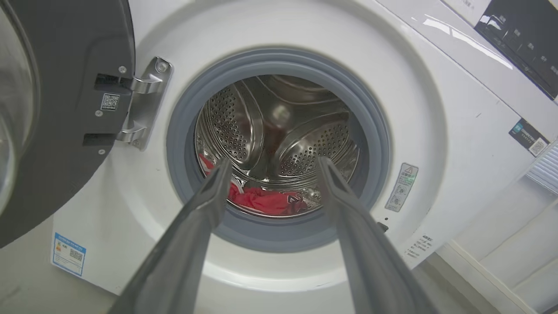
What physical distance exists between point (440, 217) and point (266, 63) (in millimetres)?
353

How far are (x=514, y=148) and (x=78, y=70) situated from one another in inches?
21.20

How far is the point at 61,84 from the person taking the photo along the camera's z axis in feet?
0.66

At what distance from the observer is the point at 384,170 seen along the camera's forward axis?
32.7 centimetres

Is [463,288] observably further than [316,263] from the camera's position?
Yes

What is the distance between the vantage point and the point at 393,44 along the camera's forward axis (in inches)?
9.95

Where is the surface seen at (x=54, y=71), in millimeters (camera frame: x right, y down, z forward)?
(-208, -74, 190)

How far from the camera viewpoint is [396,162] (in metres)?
0.32

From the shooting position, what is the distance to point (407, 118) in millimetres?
294

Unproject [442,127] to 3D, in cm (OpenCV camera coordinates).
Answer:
(22.2, -3.1, 28.2)

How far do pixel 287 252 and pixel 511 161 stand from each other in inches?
15.04

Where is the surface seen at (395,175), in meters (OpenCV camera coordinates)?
(0.183, 0.039, 0.330)

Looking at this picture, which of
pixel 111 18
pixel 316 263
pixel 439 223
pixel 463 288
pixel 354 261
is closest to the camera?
pixel 354 261

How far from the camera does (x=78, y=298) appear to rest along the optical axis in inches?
17.69

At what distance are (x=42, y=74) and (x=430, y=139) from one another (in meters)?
0.45

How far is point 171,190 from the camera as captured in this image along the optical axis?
1.213 feet

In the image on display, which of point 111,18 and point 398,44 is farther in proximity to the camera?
point 398,44

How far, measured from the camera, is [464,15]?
0.764ft

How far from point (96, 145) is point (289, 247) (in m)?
0.34

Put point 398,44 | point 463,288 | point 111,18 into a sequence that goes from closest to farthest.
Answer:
point 111,18 < point 398,44 < point 463,288

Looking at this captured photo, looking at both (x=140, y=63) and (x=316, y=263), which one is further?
(x=316, y=263)

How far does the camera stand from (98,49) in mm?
206

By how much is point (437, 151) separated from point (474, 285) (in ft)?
6.29
